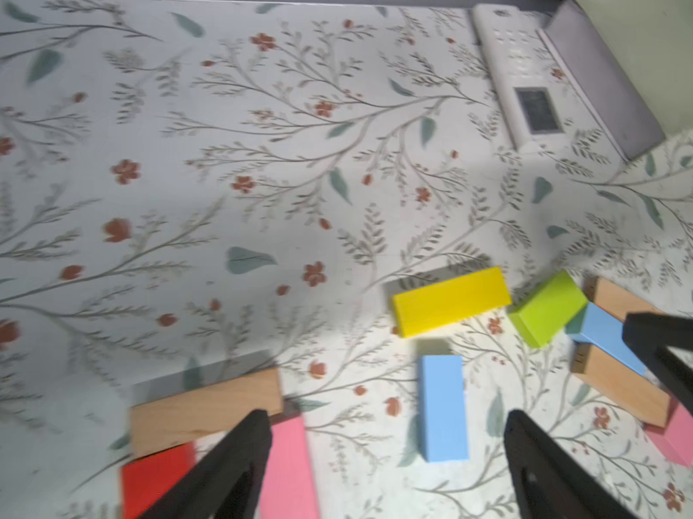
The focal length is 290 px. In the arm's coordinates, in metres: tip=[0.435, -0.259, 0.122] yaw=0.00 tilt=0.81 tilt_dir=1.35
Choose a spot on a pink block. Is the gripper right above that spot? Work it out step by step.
Pink block: pixel (290, 467)
Where the gripper would land: (348, 391)
Gap right in the image ≈ -0.033 m
Gap up in the image ≈ -0.035 m
Image right, in the arm's axes = (cos(yaw), sin(yaw)) = (cos(0.00), sin(0.00)) = (1.000, 0.000)
Image up, in the arm's axes = (-sin(yaw), cos(yaw)) = (0.000, 1.000)
Move = gap right × image right + gap up × image up = -0.033 × (1.000, 0.000) + (-0.035) × (0.000, 1.000) = (-0.033, -0.035) m
Goal = tip + move = (0.435, -0.259) + (-0.033, -0.035) = (0.402, -0.294) m
Length of the move = √((-0.033)² + (-0.035)²) = 0.048 m
Lined up (within 0.02 m)? 0.048 ≥ 0.02, so no
